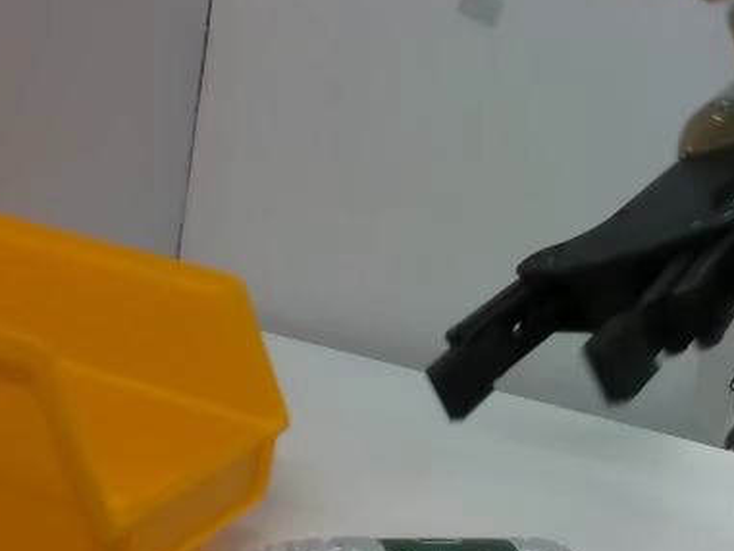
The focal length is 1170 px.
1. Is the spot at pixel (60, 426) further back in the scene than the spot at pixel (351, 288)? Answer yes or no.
no
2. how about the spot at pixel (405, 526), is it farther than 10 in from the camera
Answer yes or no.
yes
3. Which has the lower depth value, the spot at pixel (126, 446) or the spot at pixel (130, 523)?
spot at pixel (130, 523)
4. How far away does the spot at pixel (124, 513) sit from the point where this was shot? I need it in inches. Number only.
16.7
